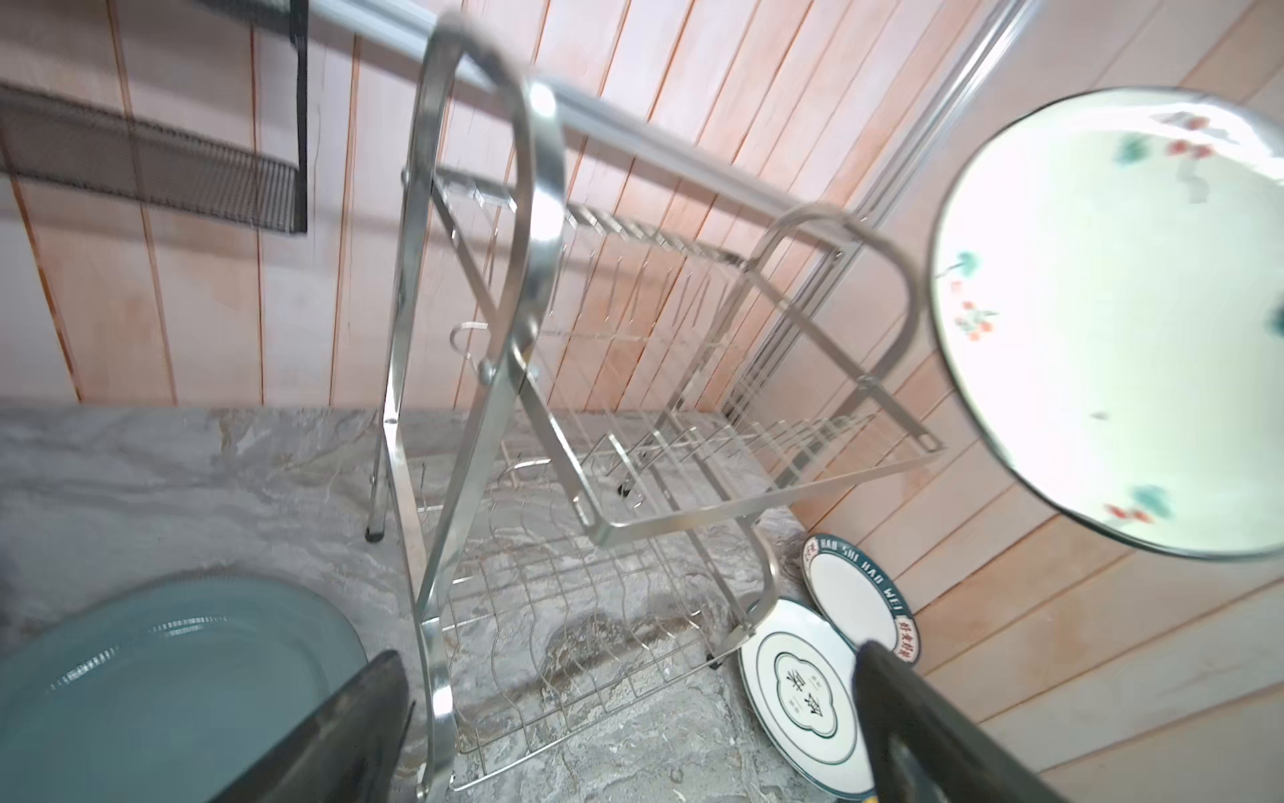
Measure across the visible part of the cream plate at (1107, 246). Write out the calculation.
Actual size ≈ 18.6 cm
Edges: (1107, 90), (1107, 533)
Apparent size = 533 - 90 = 443 px
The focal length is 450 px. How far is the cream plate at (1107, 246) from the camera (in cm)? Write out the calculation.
Distance = focal length × actual size / apparent size = 450 × 18.6 / 443 = 18.9 cm
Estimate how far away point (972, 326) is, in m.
0.195
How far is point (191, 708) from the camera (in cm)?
30.8
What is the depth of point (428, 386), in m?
0.596
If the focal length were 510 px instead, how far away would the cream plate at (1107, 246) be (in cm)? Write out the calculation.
Distance = focal length × actual size / apparent size = 510 × 18.6 / 443 = 21.4 cm
